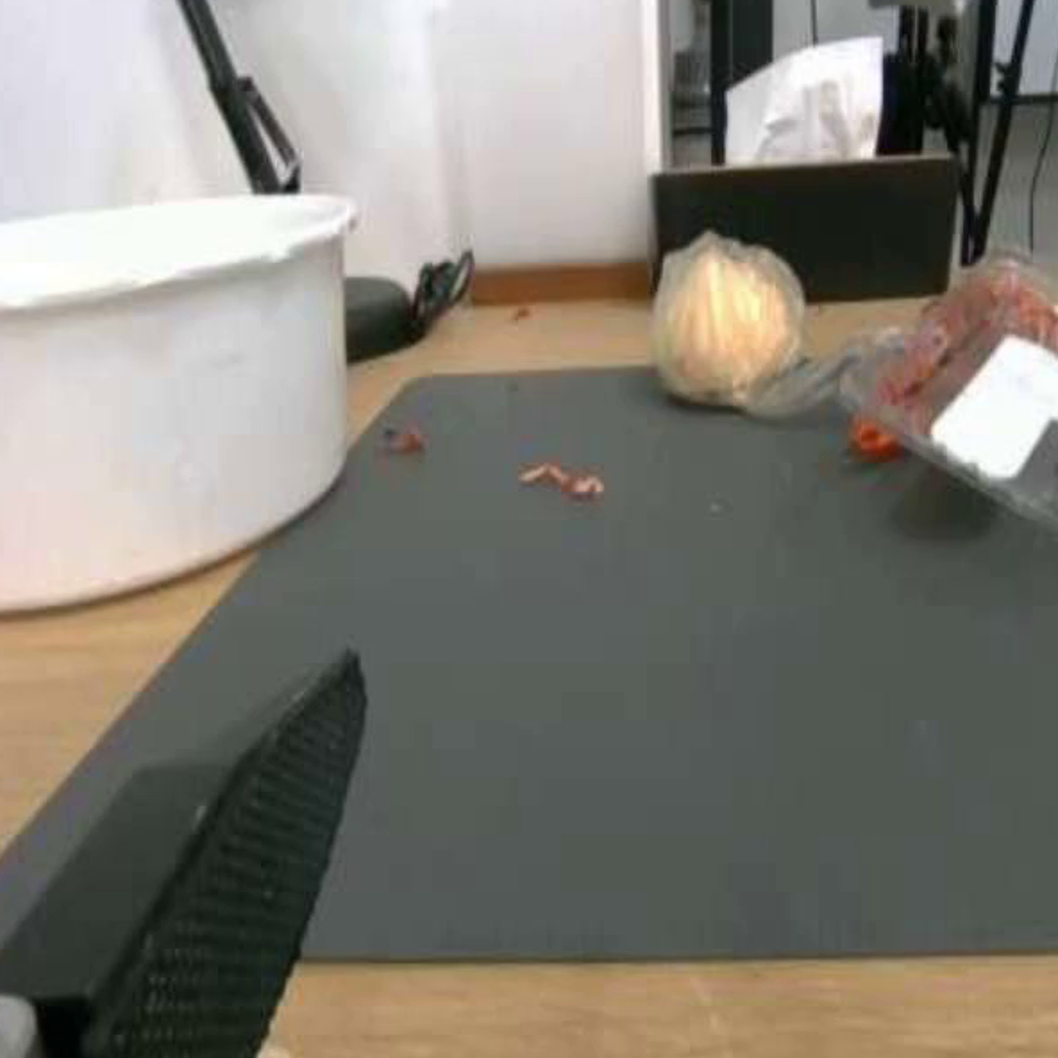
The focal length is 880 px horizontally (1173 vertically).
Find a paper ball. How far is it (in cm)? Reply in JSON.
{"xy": [726, 319], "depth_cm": 44.6}
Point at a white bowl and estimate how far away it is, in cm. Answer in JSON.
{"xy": [56, 394], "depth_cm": 29.0}
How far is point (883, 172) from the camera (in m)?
0.64
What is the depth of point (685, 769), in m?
0.23
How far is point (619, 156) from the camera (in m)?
0.70
